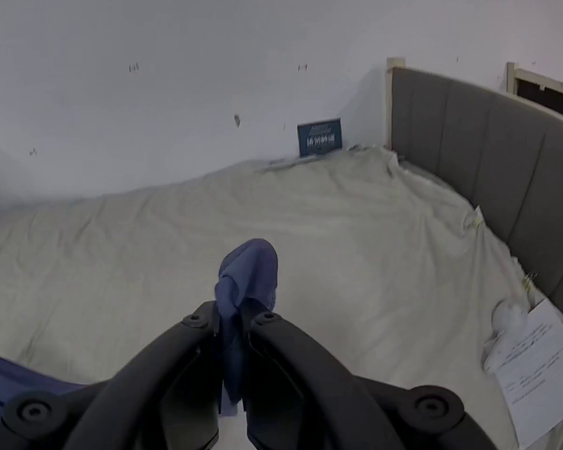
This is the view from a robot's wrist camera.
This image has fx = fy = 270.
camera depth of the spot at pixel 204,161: 40.3 inches
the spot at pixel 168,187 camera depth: 38.7 inches
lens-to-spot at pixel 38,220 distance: 34.2 inches
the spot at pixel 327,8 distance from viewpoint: 29.6 inches
